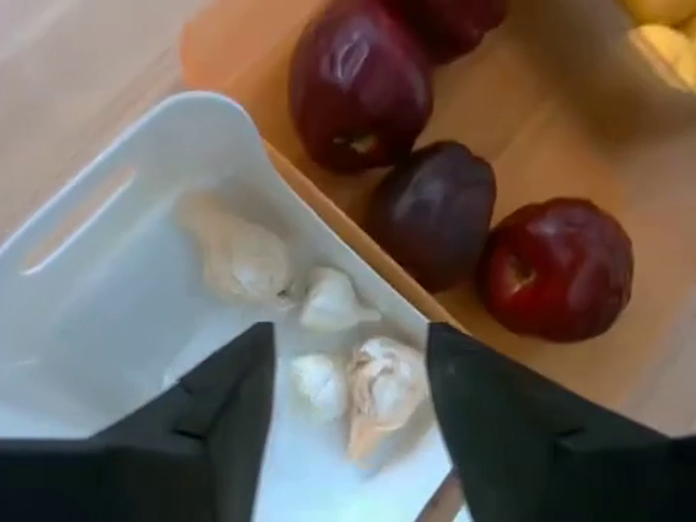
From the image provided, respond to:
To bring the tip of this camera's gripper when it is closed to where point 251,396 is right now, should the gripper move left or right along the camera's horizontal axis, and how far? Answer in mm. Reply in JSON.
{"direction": "left", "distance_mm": 18}

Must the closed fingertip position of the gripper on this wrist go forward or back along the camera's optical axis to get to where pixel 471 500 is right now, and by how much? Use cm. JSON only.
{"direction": "back", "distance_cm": 2.4}

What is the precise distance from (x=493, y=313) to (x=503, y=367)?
0.171 metres

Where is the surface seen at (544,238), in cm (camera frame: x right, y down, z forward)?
(9.3, -1.1, 23.0)

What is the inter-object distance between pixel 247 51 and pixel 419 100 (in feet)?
0.342

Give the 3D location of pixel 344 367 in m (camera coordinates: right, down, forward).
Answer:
(-0.002, 0.052, 0.228)

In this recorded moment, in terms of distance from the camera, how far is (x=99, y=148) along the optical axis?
0.748ft

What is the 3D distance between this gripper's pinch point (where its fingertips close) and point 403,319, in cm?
11.1

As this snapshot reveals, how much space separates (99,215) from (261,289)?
7.4cm

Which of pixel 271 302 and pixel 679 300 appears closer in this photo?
pixel 271 302

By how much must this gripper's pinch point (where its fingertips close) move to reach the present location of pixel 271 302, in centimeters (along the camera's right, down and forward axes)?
(-3.8, -0.1, 10.8)

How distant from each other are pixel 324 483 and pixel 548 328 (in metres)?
0.137

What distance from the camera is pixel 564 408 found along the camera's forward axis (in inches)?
2.67

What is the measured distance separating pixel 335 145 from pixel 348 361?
10.2 centimetres

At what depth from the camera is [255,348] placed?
0.088 metres

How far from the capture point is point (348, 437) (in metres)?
0.240

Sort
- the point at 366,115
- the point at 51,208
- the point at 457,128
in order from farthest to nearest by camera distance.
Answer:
the point at 457,128 > the point at 366,115 > the point at 51,208

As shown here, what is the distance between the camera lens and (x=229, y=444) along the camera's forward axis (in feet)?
0.221

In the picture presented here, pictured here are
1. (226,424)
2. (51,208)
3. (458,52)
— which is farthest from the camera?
(458,52)

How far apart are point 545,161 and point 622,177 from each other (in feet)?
0.172

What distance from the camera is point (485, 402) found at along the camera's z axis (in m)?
0.079

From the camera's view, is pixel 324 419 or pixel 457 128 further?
pixel 457 128

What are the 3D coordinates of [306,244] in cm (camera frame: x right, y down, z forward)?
(-1.9, -0.8, 21.6)

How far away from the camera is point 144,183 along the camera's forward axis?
185 millimetres

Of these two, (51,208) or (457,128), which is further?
(457,128)

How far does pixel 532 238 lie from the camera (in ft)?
0.764

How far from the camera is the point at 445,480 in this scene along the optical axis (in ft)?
0.702
